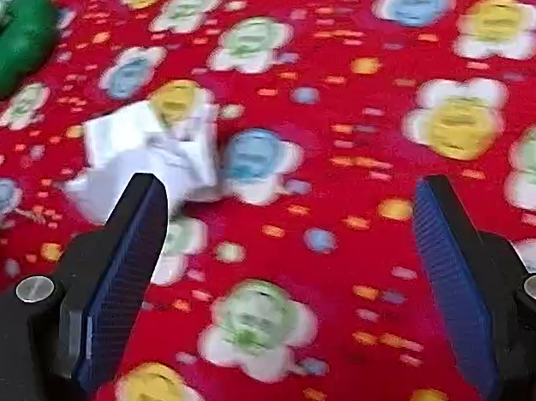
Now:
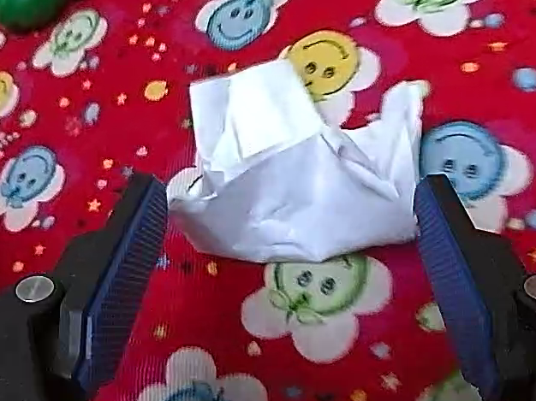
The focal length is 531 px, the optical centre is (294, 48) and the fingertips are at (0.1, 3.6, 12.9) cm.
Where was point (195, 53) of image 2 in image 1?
[100, 104]
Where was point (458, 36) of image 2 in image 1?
[263, 72]
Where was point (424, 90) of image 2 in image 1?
[236, 110]
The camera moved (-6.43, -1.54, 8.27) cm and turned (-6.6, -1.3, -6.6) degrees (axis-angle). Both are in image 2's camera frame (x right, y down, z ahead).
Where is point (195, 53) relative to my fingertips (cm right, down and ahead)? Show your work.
Same point in image 1: (100, 104)
Lens distortion: too large to triangulate
Depth by eye ≈ 19.9 cm
Right of the camera = (x - centre x) * depth / focal length = (195 - 294) * 19.9 / 531 = -3.7 cm
Down from the camera = (y - centre y) * depth / focal length = (53 - 48) * 19.9 / 531 = 0.2 cm
From the fingertips = (right, down, depth) - fingertips = (-3.7, 0.2, 19.9) - (0.1, 3.6, 12.9) = (-3.8, -3.4, 7.0) cm
Between the fingers? no
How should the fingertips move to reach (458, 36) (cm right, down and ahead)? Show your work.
Same point in image 1: (263, 72)
Lens distortion: small
Corrected for the turn = (263, 72) rotated by (6.6, 1.3, 6.6) degrees = (276, 8)
Disparity in x = 276 - 458 = -182 px
Pixels from centre = 276 - 294 = -18 px
Depth = (focal length * move right - pixels from centre * move ahead) / disparity = (531 * (-6.43) - (-18) * 8.27) / (-182) = (-3414.33 - (-148.86)) / (-182) = -3265.47 / (-182) = 17.9 cm
Right of the camera ≈ 5.7 cm
Down from the camera ≈ -0.4 cm
From the fingertips = (right, down, depth) - fingertips = (5.7, -0.4, 17.9) - (0.1, 3.6, 12.9) = (5.6, -4.0, 5.0) cm
Between the fingers? no
